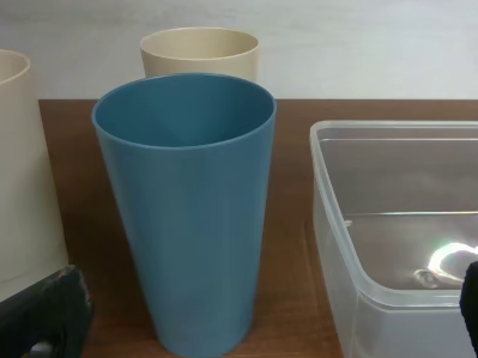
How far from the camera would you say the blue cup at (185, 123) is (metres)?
0.247
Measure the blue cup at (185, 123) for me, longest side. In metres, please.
0.177
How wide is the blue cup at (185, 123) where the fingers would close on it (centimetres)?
7.5
